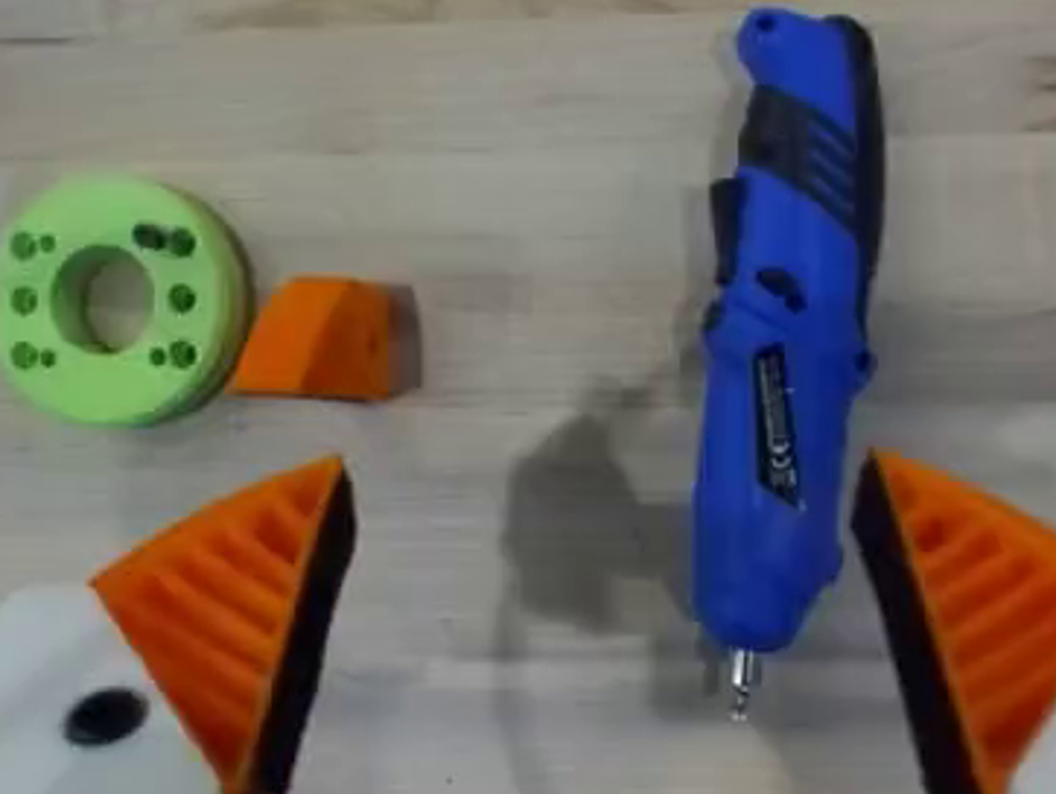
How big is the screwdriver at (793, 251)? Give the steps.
Physical size ≈ 19.9 cm
Opposite edges: (771, 651), (807, 16)
Size in the image = √((807 − 771)² + (651 − 16)²) = 636 px
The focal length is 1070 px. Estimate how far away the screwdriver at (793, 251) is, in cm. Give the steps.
Distance = focal length × physical size ÷ size in the image = 1070 × 19.9 ÷ 636 = 33.5 cm
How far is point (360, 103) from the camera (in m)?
0.381
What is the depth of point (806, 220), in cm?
33.0
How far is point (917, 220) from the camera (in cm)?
36.4
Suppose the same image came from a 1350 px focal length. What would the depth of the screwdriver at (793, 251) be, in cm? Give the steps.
Distance = focal length × physical size ÷ size in the image = 1350 × 19.9 ÷ 636 = 42.2 cm
